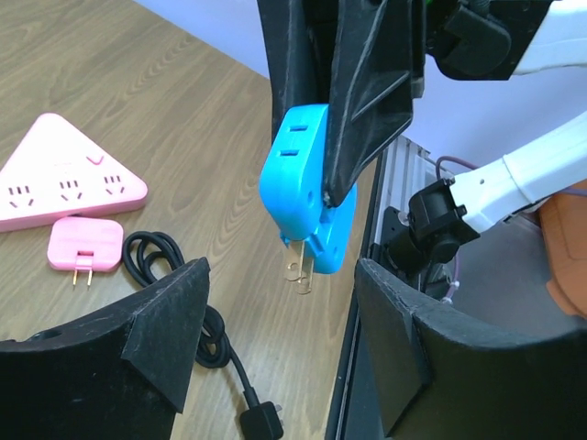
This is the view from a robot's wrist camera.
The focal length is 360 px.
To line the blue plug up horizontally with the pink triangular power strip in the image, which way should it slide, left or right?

left

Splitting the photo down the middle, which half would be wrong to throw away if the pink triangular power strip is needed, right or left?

left

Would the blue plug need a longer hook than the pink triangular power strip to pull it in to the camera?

no

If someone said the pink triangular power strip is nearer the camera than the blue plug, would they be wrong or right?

wrong

